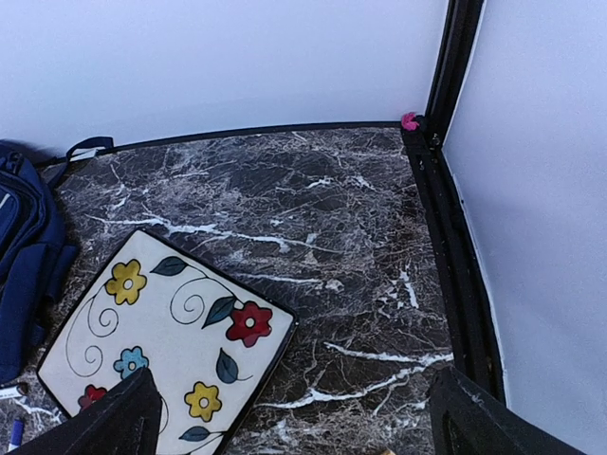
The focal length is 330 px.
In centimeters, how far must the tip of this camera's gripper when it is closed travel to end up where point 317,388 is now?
17.8

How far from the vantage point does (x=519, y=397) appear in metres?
0.24

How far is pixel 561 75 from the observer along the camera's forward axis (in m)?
0.18

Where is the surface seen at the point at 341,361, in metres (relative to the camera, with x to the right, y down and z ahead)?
(0.040, 0.114, 0.261)

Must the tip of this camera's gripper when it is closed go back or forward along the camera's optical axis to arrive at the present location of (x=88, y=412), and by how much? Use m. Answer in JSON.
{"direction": "back", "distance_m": 0.031}

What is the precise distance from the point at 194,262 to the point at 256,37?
0.857 ft

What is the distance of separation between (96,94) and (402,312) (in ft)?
1.55

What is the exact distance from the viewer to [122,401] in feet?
0.24

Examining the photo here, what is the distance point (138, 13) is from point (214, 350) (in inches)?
14.59

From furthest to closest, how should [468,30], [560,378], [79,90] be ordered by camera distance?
[79,90]
[468,30]
[560,378]

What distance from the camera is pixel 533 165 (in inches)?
9.32

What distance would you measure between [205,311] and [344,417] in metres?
0.15

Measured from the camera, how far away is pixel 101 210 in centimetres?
37.6

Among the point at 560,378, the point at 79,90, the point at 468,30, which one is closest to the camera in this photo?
the point at 560,378

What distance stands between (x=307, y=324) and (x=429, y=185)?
222mm

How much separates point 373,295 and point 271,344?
4.06 inches

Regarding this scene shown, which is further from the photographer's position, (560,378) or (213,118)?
(213,118)

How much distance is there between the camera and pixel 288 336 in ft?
0.85

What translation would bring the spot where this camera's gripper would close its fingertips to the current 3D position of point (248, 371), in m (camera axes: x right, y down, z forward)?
(-0.039, 0.066, 0.156)

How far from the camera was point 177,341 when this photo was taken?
271mm

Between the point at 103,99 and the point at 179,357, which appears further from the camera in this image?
the point at 103,99

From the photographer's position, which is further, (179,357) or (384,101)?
(384,101)

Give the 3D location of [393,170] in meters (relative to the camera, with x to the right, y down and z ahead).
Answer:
(0.116, -0.069, 0.369)

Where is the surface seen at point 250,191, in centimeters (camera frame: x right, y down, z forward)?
(-5.0, -4.2, 36.8)

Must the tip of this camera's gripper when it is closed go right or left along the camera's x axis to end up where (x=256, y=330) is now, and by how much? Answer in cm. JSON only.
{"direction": "left", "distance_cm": 3.3}

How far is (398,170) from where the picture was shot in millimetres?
369

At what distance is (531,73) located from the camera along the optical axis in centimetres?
21.4
